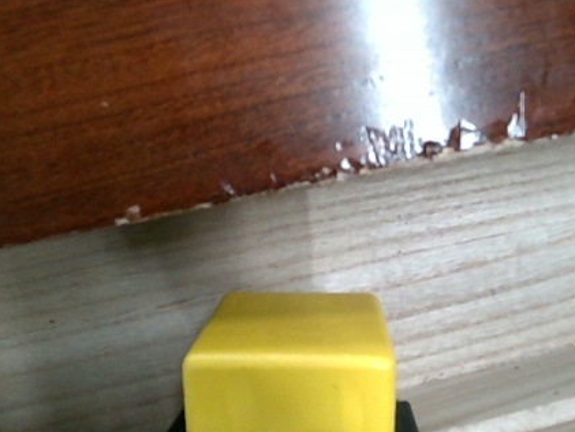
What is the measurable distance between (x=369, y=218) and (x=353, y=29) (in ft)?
0.330

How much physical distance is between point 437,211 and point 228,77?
0.119 metres

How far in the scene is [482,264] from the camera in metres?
0.211

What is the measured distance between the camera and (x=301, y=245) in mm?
209

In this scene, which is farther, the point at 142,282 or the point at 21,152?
the point at 142,282

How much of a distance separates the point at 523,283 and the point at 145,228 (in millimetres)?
155

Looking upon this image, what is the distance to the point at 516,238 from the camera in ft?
0.692

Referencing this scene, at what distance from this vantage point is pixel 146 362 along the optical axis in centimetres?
21.2

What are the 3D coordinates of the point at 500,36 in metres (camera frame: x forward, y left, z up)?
(0.119, -0.049, 0.042)

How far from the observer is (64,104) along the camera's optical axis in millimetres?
119

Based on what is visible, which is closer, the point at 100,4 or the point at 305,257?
the point at 100,4

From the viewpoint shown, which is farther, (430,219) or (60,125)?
(430,219)

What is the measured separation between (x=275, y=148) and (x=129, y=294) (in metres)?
0.116

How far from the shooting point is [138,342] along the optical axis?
211mm

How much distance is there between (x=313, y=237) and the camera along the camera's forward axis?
209mm

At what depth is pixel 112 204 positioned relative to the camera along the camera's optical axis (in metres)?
0.119

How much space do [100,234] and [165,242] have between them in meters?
0.024

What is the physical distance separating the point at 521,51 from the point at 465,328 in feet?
0.420

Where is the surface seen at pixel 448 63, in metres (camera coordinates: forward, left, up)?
(0.119, -0.037, 0.035)

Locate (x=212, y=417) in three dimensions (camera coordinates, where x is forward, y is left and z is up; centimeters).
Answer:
(12.3, 1.7, -4.7)

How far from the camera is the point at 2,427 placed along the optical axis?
0.694ft
